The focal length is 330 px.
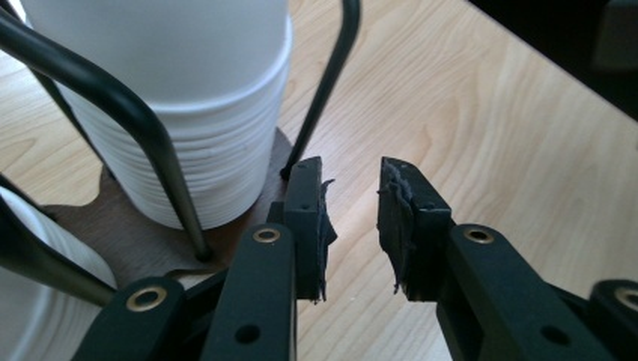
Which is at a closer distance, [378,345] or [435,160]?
[378,345]

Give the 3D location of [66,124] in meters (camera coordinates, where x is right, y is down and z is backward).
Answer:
(-0.148, -0.033, -0.190)

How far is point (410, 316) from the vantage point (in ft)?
0.610

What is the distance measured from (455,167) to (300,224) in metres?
0.204

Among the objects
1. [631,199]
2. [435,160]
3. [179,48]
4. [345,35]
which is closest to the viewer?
[179,48]

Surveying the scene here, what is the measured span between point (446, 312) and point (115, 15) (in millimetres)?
96

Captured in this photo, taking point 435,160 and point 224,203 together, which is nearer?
point 224,203

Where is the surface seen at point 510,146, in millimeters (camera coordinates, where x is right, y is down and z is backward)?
(160, -28, -271)

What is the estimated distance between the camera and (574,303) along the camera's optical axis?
0.207ft

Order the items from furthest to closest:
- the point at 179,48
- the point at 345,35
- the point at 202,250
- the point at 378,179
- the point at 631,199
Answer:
1. the point at 631,199
2. the point at 378,179
3. the point at 202,250
4. the point at 345,35
5. the point at 179,48

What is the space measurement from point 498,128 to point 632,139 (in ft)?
0.519

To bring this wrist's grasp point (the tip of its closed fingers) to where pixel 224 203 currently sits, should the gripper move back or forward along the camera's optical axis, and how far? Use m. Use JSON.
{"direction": "forward", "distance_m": 0.042}

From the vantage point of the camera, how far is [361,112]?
0.249 metres

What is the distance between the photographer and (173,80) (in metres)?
0.082

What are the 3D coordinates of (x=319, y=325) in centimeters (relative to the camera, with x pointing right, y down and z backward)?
(0.0, 7.7, -17.2)

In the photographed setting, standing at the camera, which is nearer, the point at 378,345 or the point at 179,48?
the point at 179,48

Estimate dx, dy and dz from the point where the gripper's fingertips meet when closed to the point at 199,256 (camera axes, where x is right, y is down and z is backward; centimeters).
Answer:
(-6.7, 3.4, -4.5)

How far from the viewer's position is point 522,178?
25.8 cm

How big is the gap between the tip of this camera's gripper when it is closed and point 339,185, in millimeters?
103

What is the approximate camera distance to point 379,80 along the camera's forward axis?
0.886ft

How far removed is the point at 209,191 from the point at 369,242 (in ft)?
0.346

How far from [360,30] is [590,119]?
9.47 inches

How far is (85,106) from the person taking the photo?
0.094 m

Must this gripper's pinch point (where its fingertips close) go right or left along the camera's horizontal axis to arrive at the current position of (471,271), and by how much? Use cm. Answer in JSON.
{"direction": "right", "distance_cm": 1.9}

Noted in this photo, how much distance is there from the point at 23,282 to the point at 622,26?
0.161 meters

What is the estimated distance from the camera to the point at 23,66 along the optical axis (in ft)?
0.655

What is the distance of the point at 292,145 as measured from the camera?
0.726 ft
